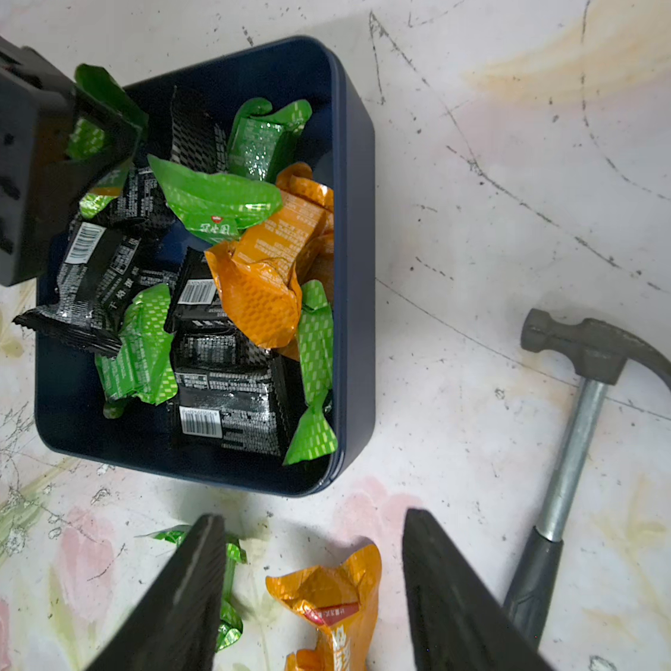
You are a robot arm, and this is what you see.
If I exchange the positions of the green packet at <222, 203> and the orange packet at <333, 598>, which way does the orange packet at <333, 598> travel in this photo, right or left?
Answer:
left
A vertical line sweeps across the photo from left to right. Which does it reach last, the green packet at <222, 203> or the black packet at <99, 275>?
Answer:
the green packet
After rotating the frame by 180°, which direction from the orange packet at <333, 598>, right or left, would you look to find the black packet at <99, 275>?
Answer:
right
If this picture were rotated 90 degrees clockwise, which of the black packet at <99, 275> or the orange packet at <333, 598> would be further left?
Answer:
the orange packet
